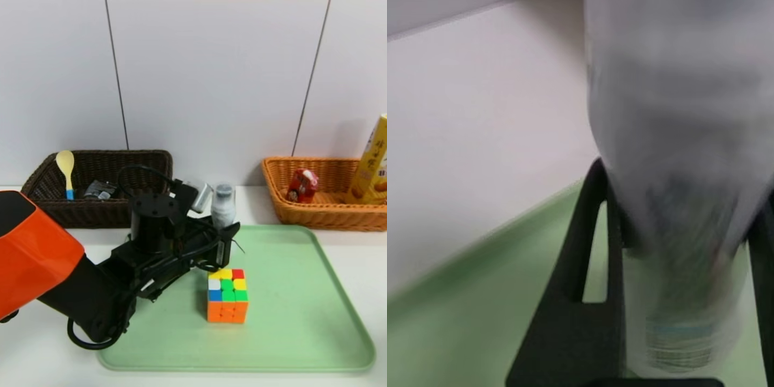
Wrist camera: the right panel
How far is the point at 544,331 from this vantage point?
0.07 meters

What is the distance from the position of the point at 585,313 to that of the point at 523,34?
9.63 inches

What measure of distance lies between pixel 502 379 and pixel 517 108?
140mm

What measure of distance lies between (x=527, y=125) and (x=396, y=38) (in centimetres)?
10.8

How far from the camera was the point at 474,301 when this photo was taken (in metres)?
0.17

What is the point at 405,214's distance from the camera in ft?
0.66

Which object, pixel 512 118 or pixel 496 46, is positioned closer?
pixel 512 118

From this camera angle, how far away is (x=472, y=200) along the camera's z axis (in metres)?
0.20

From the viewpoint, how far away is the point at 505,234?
182mm

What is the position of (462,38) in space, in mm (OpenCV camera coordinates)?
(-71, -96, 280)

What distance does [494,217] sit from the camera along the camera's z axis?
200 mm

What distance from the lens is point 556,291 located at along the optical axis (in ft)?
0.27

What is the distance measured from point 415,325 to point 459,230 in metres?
0.04

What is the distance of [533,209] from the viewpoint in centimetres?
18.8

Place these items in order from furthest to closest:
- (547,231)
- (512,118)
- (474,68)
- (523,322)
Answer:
(474,68)
(512,118)
(547,231)
(523,322)

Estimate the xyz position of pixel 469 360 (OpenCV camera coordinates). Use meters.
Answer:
(-0.037, 0.057, 0.160)

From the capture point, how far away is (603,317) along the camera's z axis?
0.248 ft

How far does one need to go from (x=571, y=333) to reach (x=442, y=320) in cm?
10.8

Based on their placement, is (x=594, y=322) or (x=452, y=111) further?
(x=452, y=111)

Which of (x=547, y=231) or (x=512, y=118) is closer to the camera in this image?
(x=547, y=231)

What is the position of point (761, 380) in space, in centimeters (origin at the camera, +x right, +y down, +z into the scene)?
(6.5, 6.7, 15.3)

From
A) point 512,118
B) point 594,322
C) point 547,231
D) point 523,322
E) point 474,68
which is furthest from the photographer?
point 474,68

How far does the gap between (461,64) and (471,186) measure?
92 mm
